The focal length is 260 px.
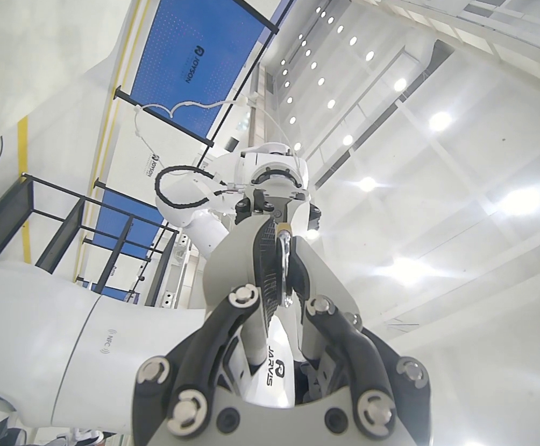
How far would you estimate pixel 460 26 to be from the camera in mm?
6406

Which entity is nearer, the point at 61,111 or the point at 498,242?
the point at 61,111

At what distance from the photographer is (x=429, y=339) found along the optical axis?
5.85 metres

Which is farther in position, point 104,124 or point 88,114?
point 104,124

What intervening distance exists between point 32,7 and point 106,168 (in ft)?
14.61

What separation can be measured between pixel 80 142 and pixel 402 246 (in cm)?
781.6

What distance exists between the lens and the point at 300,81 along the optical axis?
12.57 metres

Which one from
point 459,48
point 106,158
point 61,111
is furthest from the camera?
point 459,48

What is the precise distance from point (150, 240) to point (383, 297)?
658.2 cm

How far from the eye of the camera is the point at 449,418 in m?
4.92

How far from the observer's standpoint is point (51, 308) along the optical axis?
39.8cm

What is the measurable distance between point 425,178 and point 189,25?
7.60 metres

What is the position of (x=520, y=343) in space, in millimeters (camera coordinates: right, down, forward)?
(5012, 2382, 4402)

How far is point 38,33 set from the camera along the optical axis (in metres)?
0.28

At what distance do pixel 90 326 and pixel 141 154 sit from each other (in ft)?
12.85

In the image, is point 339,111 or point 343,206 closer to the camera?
point 343,206

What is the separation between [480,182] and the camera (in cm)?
638.9

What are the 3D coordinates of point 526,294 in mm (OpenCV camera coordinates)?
(5198, 1425, 4543)

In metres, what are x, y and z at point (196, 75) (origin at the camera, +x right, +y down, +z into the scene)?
(-0.807, -1.606, 2.950)

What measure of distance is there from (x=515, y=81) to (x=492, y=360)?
655.3cm

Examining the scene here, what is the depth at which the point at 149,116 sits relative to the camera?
3.35 m

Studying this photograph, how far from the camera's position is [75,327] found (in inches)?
15.64

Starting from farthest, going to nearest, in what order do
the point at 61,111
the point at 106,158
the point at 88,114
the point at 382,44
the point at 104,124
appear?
the point at 382,44
the point at 106,158
the point at 104,124
the point at 88,114
the point at 61,111
